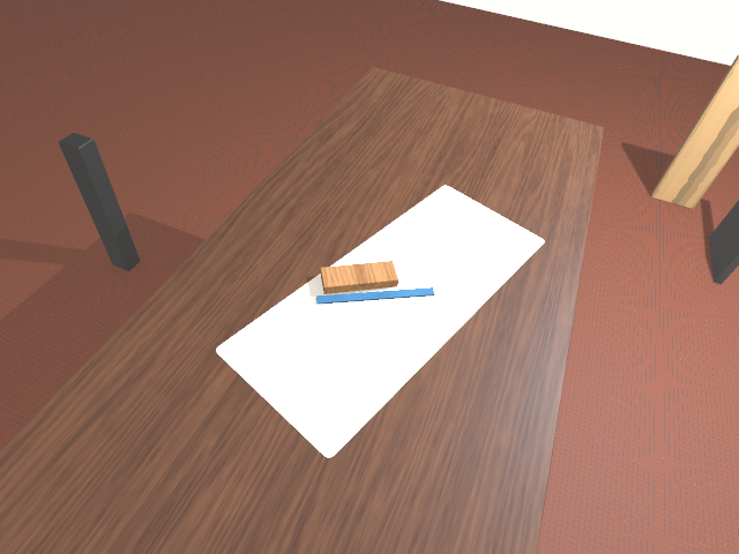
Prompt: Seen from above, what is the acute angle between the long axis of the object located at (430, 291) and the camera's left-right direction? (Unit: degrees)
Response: 9

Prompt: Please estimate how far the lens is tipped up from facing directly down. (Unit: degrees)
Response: 43

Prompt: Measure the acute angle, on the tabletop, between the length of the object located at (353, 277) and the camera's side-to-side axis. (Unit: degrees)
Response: 12

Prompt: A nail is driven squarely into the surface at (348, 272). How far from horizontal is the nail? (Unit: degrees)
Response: 90

